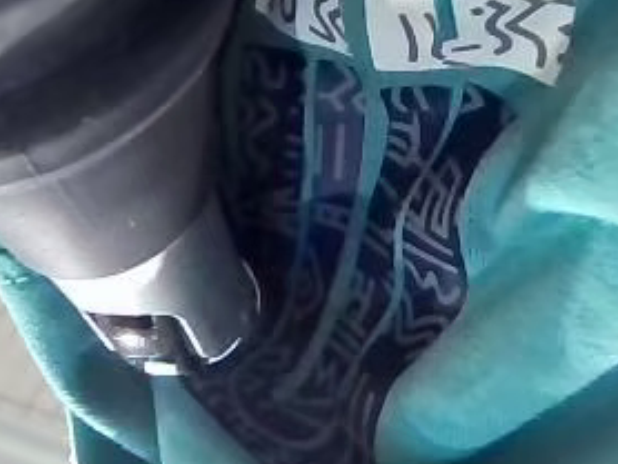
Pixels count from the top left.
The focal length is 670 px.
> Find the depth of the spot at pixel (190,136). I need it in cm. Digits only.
6.5
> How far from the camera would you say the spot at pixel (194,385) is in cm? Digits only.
9.9
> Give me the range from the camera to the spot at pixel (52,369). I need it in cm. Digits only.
10.5
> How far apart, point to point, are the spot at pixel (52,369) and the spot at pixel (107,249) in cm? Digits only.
4.6
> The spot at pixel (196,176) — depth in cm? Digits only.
7.3
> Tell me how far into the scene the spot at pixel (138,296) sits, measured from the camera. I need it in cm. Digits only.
8.2
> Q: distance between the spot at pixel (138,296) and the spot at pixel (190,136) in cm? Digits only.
2.6
